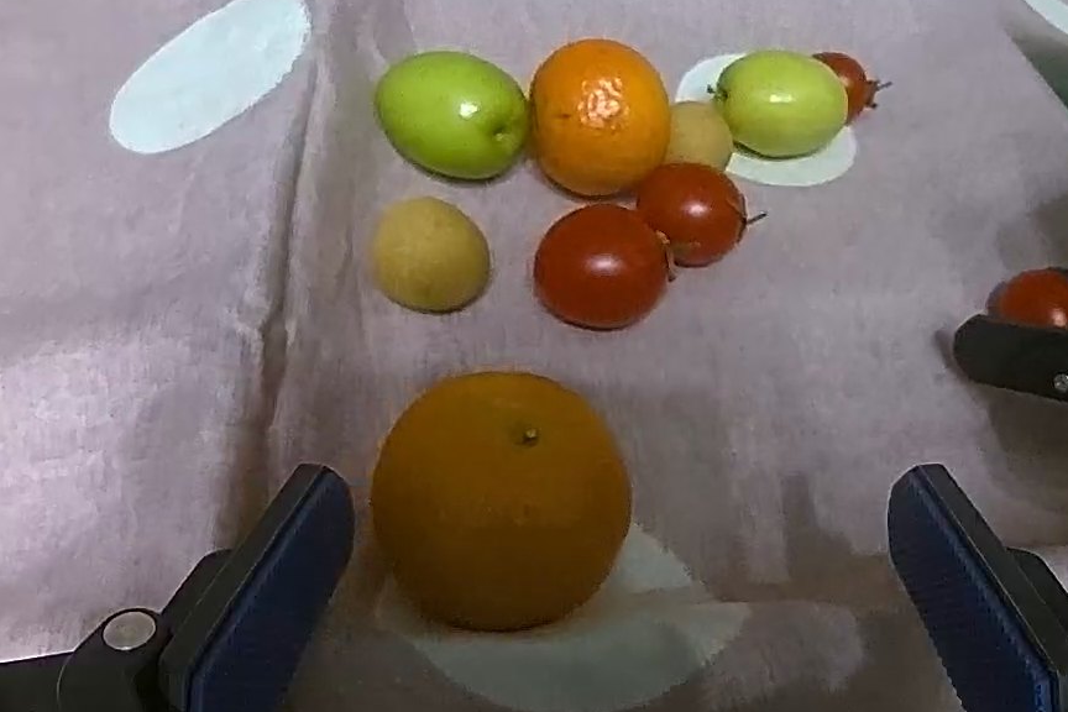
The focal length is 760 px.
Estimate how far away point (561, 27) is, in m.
0.266
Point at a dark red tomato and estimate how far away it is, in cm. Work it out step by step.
Position in the image: (600, 263)
Endpoints: (543, 238), (660, 297)
Size in pixels = sqrt((660 - 543)^2 + (297 - 238)^2) = 131 px
True size ≈ 3.1 cm
Distance from the camera = focal length * true size / size in pixels = 760 * 3.1 / 131 = 18.0 cm
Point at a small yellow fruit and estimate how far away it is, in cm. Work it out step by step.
Position in the image: (428, 252)
Endpoints: (370, 254), (490, 254)
Size in pixels = 490 - 370 = 120 px
True size ≈ 2.8 cm
Distance from the camera = focal length * true size / size in pixels = 760 * 2.8 / 120 = 17.7 cm
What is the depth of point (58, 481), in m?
0.114
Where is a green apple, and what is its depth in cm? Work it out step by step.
Position in the image: (448, 108)
Endpoints: (424, 168), (479, 59)
Size in pixels = sqrt((479 - 424)^2 + (168 - 59)^2) = 122 px
True size ≈ 3.3 cm
Distance from the camera = focal length * true size / size in pixels = 760 * 3.3 / 122 = 20.6 cm
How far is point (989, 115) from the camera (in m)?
0.274
